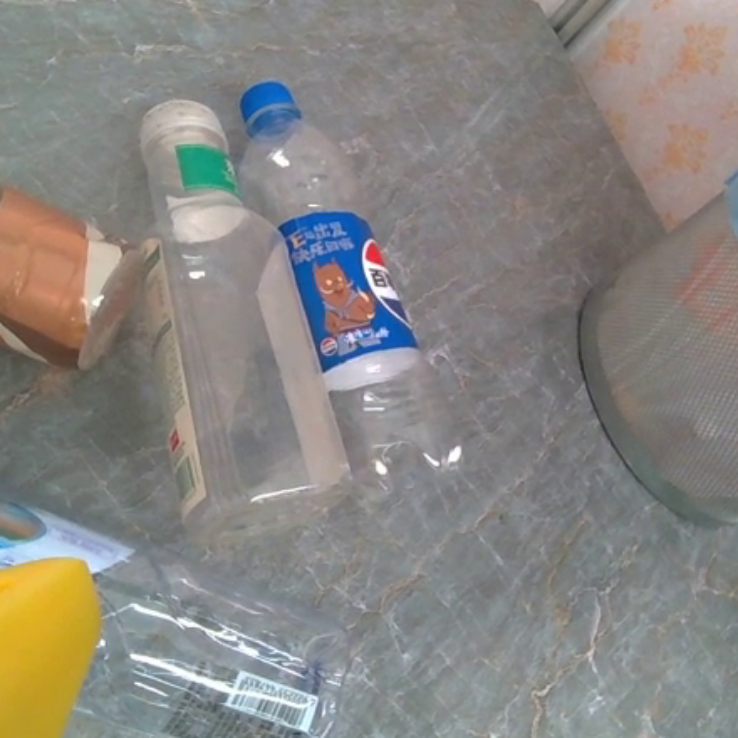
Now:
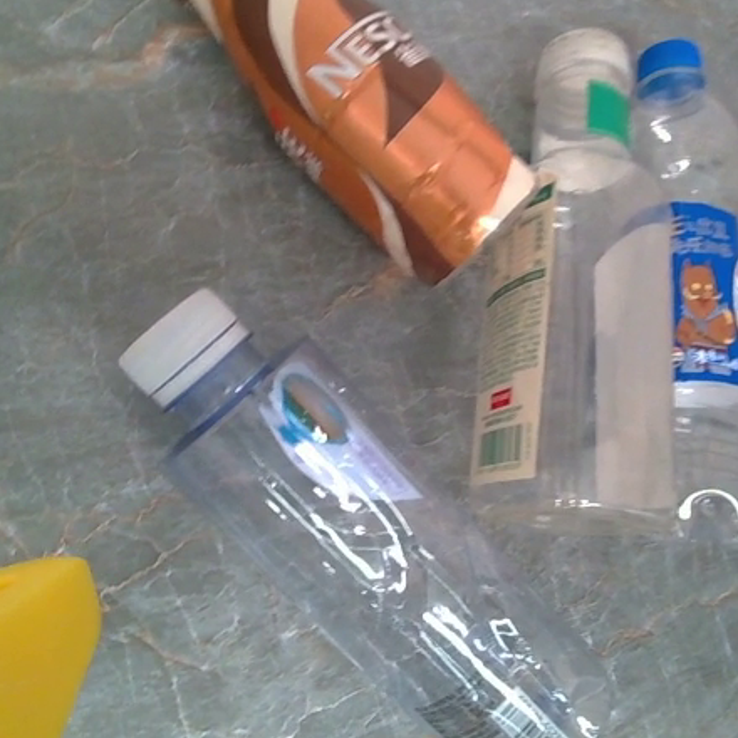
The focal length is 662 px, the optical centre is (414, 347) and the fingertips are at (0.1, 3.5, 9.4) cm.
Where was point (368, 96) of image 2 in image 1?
out of view
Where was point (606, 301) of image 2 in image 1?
[231, 327]
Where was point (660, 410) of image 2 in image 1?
[315, 398]
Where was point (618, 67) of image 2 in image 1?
[201, 126]
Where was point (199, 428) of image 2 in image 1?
out of view
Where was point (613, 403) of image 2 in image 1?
[268, 408]
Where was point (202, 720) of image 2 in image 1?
out of view
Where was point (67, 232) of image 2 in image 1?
out of view
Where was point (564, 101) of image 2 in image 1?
[162, 169]
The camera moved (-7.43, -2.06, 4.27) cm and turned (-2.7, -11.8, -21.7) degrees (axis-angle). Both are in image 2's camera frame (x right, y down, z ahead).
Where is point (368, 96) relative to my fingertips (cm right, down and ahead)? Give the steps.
In image 1: out of view, so can't triangulate
Depth by eye: about 19.7 cm
Right of the camera = (x - centre x) * depth / focal length = (368 - 414) * 19.7 / 662 = -1.4 cm
Down from the camera = (y - centre y) * depth / focal length = (96 - 347) * 19.7 / 662 = -7.5 cm
From the fingertips = (right, down, depth) - fingertips = (-1.4, -7.5, 19.7) - (0.1, 3.5, 9.4) = (-1.5, -11.0, 10.3) cm
Between the fingers? no
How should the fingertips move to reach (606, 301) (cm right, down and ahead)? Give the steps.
In image 1: (231, 327)
Lens distortion: small
With the camera's turn undone = (231, 327) rotated by (2.7, 11.8, 21.7) degrees = (393, 258)
Shift in x = 393 - 606 = -213 px
Pixels from centre = 393 - 414 = -21 px
Depth = (focal length * move right - pixels from centre * move ahead) / shift = (662 * (-7.43) - (-21) * 4.27) / (-213) = (-4918.66 - (-89.67)) / (-213) = -4828.99 / (-213) = 22.7 cm
Right of the camera = (x - centre x) * depth / focal length = (606 - 414) * 22.7 / 662 = 6.6 cm
Down from the camera = (y - centre y) * depth / focal length = (301 - 347) * 22.7 / 662 = -1.6 cm
From the fingertips = (right, down, depth) - fingertips = (6.6, -1.6, 22.7) - (0.1, 3.5, 9.4) = (6.5, -5.1, 13.3) cm
Between the fingers? no
